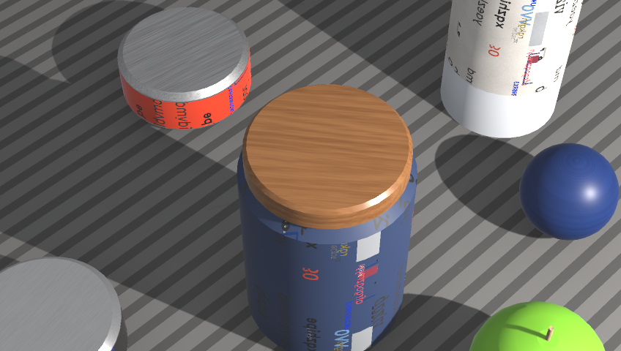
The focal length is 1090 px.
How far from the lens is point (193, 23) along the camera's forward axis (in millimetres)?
716

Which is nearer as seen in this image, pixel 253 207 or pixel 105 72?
pixel 253 207

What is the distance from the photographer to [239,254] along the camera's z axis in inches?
25.39

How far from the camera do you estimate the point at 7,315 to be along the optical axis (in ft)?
1.899

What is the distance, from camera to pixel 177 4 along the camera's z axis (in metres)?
0.778

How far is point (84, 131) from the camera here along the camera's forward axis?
0.704 meters

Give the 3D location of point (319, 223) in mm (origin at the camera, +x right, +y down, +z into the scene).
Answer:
(4, 22, 502)

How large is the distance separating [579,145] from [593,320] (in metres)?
0.100

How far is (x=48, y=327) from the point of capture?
57.4cm

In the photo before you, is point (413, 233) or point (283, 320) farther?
point (413, 233)

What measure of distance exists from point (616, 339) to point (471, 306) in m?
0.081

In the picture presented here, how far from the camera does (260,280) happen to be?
1.846 feet

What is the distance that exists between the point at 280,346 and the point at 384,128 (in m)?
0.147

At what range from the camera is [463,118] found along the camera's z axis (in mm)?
702

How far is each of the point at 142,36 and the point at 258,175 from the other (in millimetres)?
234

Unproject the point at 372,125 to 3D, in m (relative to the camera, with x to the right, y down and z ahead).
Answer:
(0.030, -0.024, 0.528)

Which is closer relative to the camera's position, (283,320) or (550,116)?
(283,320)
